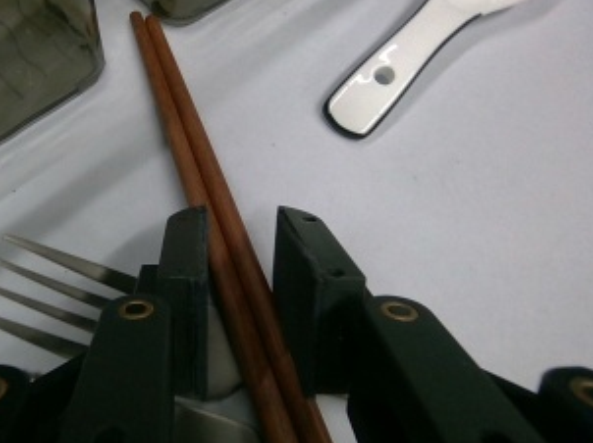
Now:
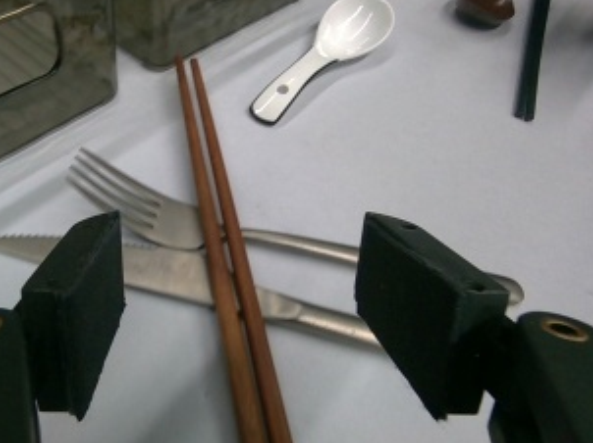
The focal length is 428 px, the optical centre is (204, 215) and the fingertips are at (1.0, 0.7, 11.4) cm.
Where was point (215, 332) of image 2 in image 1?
out of view
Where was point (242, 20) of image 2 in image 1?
out of view
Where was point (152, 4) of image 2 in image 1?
out of view
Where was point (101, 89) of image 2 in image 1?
[77, 64]
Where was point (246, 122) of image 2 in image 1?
[317, 130]
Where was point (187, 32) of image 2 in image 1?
out of view
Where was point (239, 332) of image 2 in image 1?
out of view
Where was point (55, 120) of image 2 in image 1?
out of view
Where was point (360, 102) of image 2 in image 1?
[507, 93]
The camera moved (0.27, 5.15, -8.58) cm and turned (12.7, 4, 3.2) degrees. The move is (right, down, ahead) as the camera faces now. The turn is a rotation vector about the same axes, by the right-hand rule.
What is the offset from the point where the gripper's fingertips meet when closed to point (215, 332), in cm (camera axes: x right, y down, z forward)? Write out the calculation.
Match in image 1: out of view, so can't triangulate
Depth by eye: about 15.7 cm
Right of the camera = (x - centre x) * depth / focal length = (215 - 204) * 15.7 / 428 = 0.4 cm
Down from the camera = (y - centre y) * depth / focal length = (332 - 215) * 15.7 / 428 = 4.3 cm
From the fingertips = (right, down, depth) - fingertips = (0.4, 4.3, 15.7) - (1.0, 0.7, 11.4) = (-0.6, 3.6, 4.3) cm
Between the fingers? no
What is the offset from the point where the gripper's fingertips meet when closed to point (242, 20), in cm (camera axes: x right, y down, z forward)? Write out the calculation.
Match in image 1: out of view, so can't triangulate
Depth by eye: about 26.9 cm
Right of the camera = (x - centre x) * depth / focal length = (242 - 204) * 26.9 / 428 = 2.4 cm
Down from the camera = (y - centre y) * depth / focal length = (20 - 215) * 26.9 / 428 = -12.3 cm
From the fingertips = (right, down, depth) - fingertips = (2.4, -12.3, 26.9) - (1.0, 0.7, 11.4) = (1.4, -13.0, 15.5) cm
Between the fingers? no
